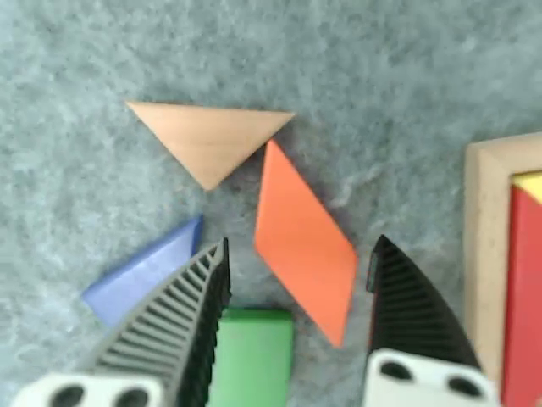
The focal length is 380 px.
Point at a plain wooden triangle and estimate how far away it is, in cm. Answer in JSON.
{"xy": [210, 138], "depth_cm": 10.7}
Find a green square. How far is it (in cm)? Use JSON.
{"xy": [252, 357], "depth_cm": 12.7}
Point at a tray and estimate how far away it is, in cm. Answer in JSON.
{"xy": [483, 255], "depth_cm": 11.8}
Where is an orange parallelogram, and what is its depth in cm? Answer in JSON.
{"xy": [305, 242], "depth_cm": 11.1}
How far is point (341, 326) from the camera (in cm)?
11.9
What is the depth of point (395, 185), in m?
0.119
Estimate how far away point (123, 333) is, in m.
0.085
